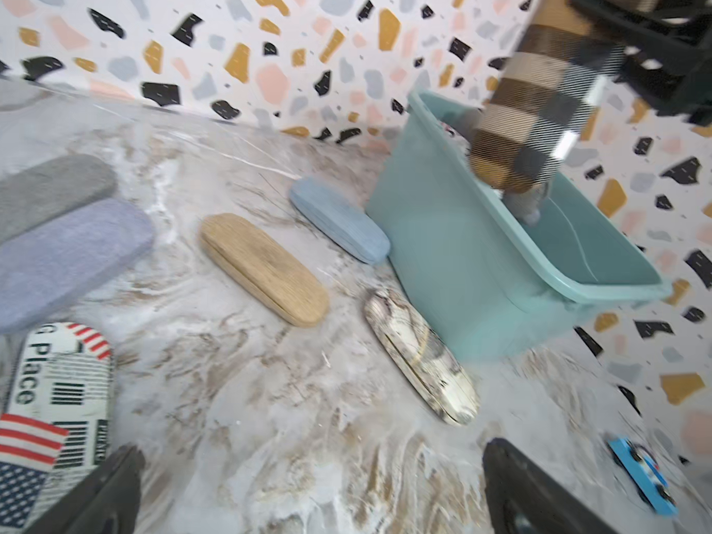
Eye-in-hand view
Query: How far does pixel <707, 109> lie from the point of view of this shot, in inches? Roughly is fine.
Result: around 9 inches
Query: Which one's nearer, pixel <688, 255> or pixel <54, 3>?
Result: pixel <54, 3>
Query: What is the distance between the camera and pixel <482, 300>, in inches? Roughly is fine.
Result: around 15 inches
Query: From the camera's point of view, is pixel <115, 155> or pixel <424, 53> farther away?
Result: pixel <424, 53>
